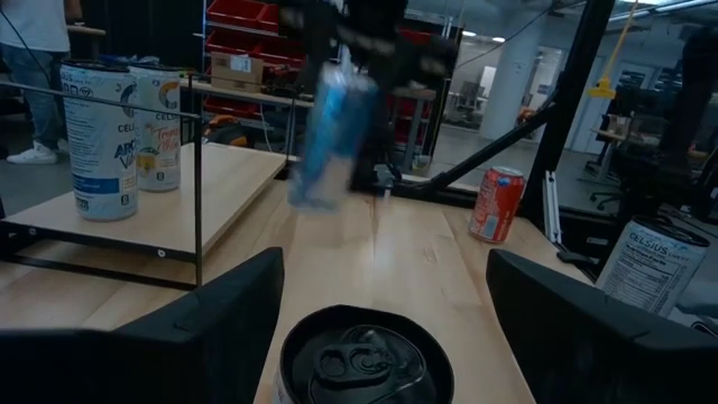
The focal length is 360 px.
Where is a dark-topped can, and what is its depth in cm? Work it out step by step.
Pixel: (365, 361)
Edge pixels: (282, 354), (444, 354)
Size in pixels = 444 - 282 = 162 px
Physical size ≈ 5.3 cm
Depth = focal length × physical size / size in pixels = 360 × 5.3 / 162 = 11.8 cm
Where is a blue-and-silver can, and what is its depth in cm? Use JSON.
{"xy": [330, 137], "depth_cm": 32.1}
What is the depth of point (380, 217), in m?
0.642
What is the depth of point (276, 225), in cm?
54.4
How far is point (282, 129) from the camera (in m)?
3.311
